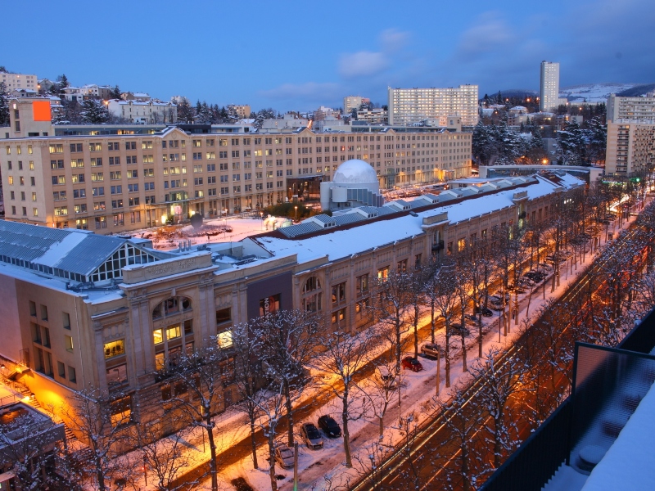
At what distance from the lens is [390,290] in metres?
51.1

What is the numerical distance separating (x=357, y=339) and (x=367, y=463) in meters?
17.7

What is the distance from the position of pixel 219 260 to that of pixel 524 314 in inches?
1246

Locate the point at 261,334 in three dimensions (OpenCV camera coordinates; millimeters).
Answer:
(-4410, 5941, 38346)

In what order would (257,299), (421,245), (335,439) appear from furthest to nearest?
(421,245), (257,299), (335,439)

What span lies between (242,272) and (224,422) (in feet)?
33.3

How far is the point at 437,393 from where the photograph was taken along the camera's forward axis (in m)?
40.7

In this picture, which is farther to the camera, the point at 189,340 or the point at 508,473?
the point at 189,340

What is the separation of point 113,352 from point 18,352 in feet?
35.1

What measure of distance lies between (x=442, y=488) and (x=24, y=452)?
2147 centimetres

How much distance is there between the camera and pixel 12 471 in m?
30.3

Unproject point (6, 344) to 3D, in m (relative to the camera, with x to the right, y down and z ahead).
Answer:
(-23.33, 7.17, 41.39)

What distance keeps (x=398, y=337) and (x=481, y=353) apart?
9146 mm

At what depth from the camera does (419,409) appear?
38592 millimetres

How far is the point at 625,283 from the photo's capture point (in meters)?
55.3

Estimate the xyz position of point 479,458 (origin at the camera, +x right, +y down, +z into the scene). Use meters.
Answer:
(7.74, 10.88, 29.41)

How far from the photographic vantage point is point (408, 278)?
52172mm

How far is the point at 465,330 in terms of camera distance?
155ft

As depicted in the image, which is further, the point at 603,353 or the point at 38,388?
the point at 38,388

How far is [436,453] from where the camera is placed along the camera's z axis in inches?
1294

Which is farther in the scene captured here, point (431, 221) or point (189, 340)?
point (431, 221)

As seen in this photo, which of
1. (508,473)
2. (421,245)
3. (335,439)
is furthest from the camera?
(421,245)

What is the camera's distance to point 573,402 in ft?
36.7
